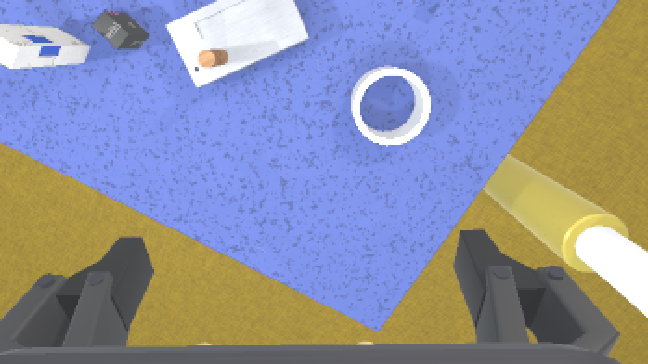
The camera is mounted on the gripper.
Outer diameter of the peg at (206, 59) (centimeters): 1.8
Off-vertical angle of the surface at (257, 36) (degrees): 90
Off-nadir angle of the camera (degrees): 18
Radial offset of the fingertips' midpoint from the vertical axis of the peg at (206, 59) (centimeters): 11.9
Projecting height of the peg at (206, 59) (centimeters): 6.8
